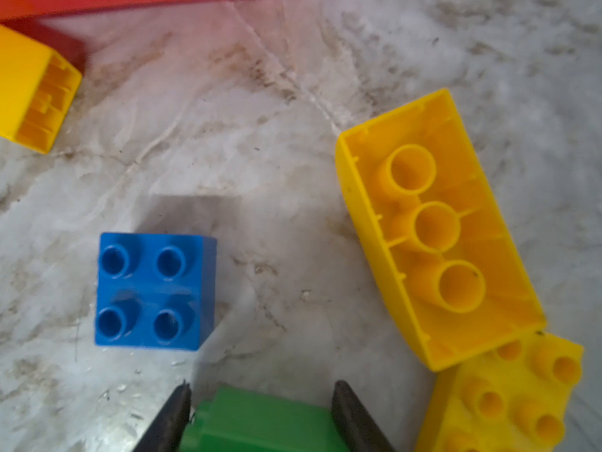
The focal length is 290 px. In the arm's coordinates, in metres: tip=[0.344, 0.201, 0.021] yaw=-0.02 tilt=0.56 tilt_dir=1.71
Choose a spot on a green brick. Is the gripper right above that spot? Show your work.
Green brick: pixel (266, 443)
Going straight down, the gripper lands at: (258, 397)
Offset right in the image ≈ 0.004 m
Offset up in the image ≈ 0.000 m
Image right, in the arm's axes = (cos(yaw), sin(yaw)) = (cos(-0.02), sin(-0.02)) = (1.000, -0.020)
Image up, in the arm's axes = (-sin(yaw), cos(yaw)) = (0.020, 1.000)
Move = offset right · image right + offset up · image up = 0.004 · (1.000, -0.020) + 0.000 · (0.020, 1.000) = (0.004, 0.000) m
Target = tip + move = (0.344, 0.201) + (0.004, 0.000) = (0.348, 0.201) m
Length of the move = √(0.004² + 0.000²) = 0.004 m
Lined up (within 0.02 m)? 0.004 < 0.02, so yes
